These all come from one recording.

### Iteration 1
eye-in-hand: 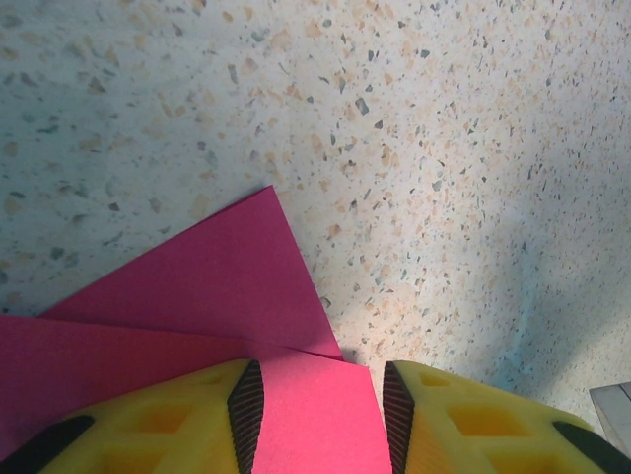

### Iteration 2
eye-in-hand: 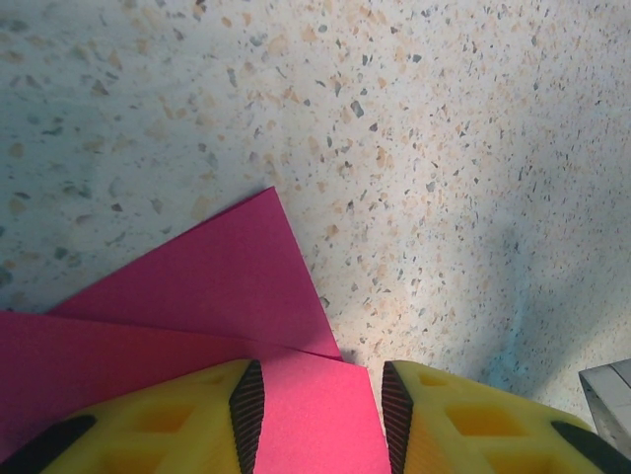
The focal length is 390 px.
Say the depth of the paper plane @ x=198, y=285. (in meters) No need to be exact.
0.08 metres
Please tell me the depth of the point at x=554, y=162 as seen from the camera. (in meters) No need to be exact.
0.18 metres
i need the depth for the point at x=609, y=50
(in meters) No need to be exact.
0.20 metres
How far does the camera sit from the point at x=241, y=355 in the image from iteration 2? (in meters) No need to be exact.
0.09 metres
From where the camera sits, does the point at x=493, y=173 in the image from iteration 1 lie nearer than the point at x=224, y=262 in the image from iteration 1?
no
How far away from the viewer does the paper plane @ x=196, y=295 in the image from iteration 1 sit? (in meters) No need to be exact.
0.08 metres
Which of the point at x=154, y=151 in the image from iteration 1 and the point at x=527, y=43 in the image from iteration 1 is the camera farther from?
the point at x=527, y=43 in the image from iteration 1
